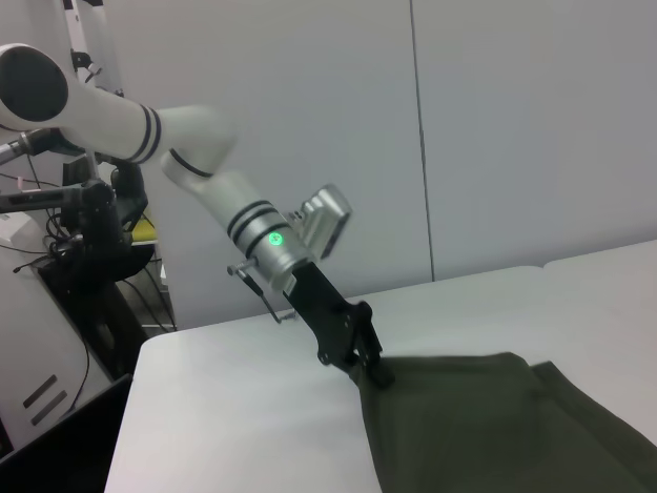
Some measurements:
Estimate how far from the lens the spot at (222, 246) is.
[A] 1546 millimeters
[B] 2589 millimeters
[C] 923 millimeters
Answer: [C] 923 millimeters
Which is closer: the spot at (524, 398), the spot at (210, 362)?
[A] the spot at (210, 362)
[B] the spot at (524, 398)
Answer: [B] the spot at (524, 398)
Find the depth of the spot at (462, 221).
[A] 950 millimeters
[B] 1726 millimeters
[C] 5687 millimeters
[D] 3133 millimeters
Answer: [A] 950 millimeters
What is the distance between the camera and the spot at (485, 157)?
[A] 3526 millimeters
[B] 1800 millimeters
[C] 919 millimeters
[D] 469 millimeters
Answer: [C] 919 millimeters
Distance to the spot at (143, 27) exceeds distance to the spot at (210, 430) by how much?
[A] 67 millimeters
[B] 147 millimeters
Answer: [B] 147 millimeters
